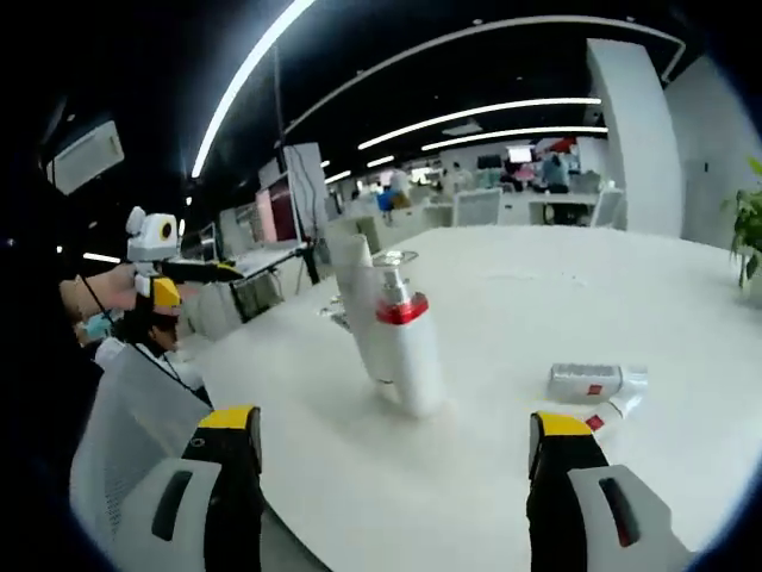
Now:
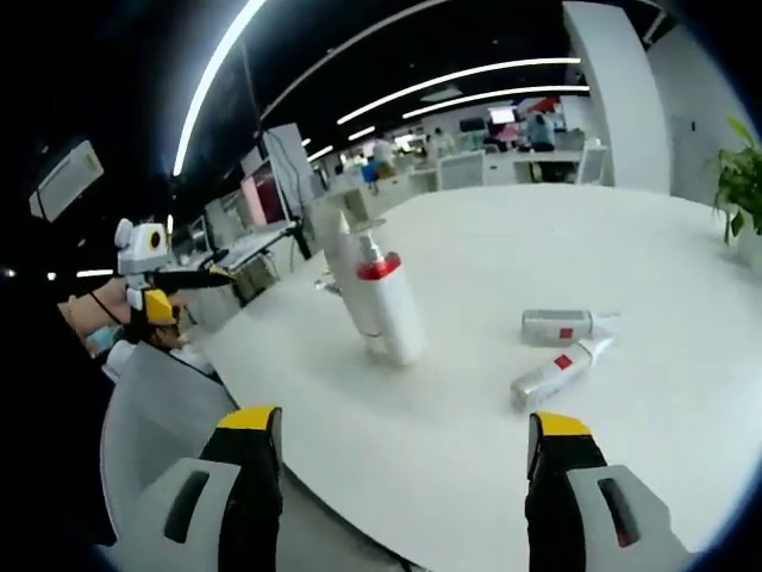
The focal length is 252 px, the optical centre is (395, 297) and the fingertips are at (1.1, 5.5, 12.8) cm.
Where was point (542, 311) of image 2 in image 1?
[573, 366]
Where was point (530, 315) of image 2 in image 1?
[559, 369]
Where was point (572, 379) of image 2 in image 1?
[600, 440]
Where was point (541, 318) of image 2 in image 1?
[572, 374]
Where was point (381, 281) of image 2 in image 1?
[404, 326]
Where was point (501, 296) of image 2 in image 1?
[525, 345]
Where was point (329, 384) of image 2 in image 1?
[332, 426]
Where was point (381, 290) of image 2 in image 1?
[403, 335]
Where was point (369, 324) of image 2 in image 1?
[382, 369]
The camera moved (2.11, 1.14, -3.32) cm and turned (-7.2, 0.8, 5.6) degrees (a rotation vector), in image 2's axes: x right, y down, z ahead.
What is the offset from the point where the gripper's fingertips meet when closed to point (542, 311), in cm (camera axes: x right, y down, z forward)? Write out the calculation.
Match in image 1: (573, 366)
Lens distortion: too large to triangulate
Estimated depth ≈ 25.7 cm
Right of the camera ≈ 17.0 cm
Down from the camera ≈ 1.6 cm
From the fingertips = (right, down, depth) - fingertips = (17.0, 1.6, 25.7) - (1.1, 5.5, 12.8) = (15.9, -3.9, 12.9) cm
Between the fingers? no
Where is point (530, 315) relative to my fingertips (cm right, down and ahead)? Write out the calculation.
Match in image 1: (559, 369)
Lens distortion: too large to triangulate
Estimated depth ≈ 26.1 cm
Right of the camera ≈ 15.5 cm
Down from the camera ≈ 2.1 cm
From the fingertips = (right, down, depth) - fingertips = (15.5, 2.1, 26.1) - (1.1, 5.5, 12.8) = (14.4, -3.4, 13.3) cm
Between the fingers? no
